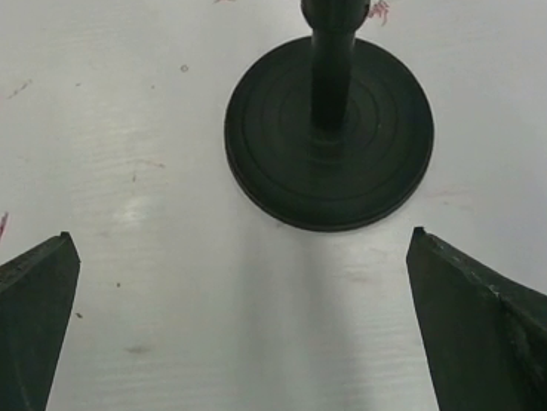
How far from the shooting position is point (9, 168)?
1.041 ft

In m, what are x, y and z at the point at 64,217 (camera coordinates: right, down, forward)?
(-0.111, 0.006, 0.307)

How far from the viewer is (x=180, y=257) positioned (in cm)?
29.7

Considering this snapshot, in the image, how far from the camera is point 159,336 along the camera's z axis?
0.939 ft

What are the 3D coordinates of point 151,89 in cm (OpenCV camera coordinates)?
(-6.9, -6.6, 32.8)

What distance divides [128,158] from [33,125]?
6.1cm

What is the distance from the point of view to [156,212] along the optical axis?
30.5cm

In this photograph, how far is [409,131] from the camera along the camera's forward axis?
0.982 ft

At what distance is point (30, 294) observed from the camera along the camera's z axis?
121 mm

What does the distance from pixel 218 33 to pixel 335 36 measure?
5.57 inches

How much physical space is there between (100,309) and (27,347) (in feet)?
0.581

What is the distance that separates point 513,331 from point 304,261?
0.673 ft

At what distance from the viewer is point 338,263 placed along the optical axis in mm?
292

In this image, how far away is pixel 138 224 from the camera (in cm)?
30.4

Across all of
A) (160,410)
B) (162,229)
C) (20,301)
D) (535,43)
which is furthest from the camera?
(535,43)

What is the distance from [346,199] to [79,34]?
189 millimetres

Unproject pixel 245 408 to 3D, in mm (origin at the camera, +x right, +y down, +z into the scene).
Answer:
(-13, 94, 274)

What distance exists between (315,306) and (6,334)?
0.192m

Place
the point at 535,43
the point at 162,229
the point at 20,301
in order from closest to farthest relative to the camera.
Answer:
the point at 20,301
the point at 162,229
the point at 535,43

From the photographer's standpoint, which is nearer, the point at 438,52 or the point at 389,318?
the point at 389,318

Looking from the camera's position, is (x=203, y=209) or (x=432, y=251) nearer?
(x=432, y=251)

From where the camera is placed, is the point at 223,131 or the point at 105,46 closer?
the point at 223,131

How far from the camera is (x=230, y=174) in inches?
12.18
